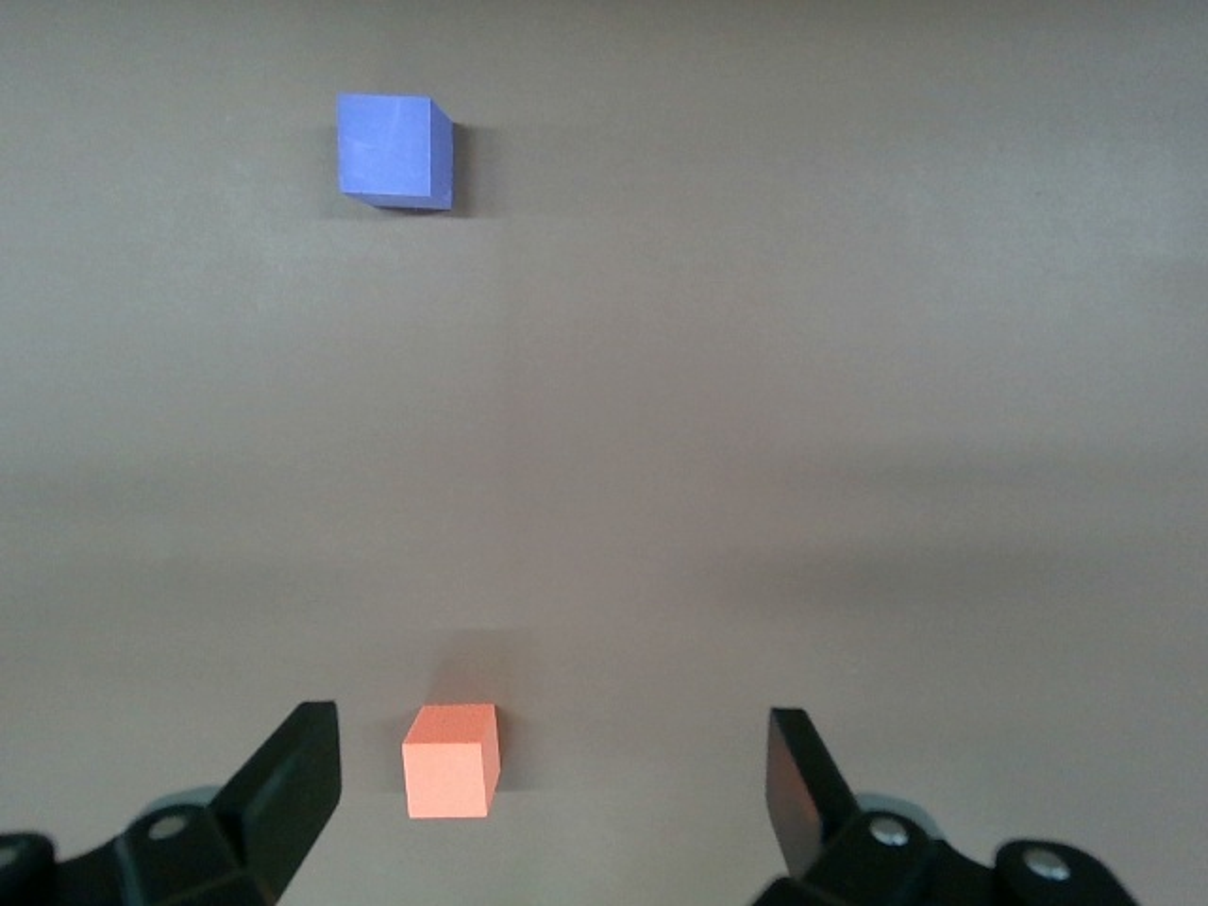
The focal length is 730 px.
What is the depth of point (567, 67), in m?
0.51
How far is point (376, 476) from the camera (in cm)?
56.5
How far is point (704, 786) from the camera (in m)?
0.61
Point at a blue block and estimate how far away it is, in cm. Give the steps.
Position in the image: (397, 136)
Edges: (338, 151), (452, 151)
Size in the image = 452 − 338 = 114 px
Physical size ≈ 7.4 cm
Depth = focal length × physical size / size in the image = 730 × 7.4 / 114 = 47.4 cm
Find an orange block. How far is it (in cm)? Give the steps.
Position in the image: (450, 746)
Edges: (451, 704), (451, 816)
Size in the image = 816 − 704 = 112 px
Physical size ≈ 8.3 cm
Depth = focal length × physical size / size in the image = 730 × 8.3 / 112 = 54.1 cm
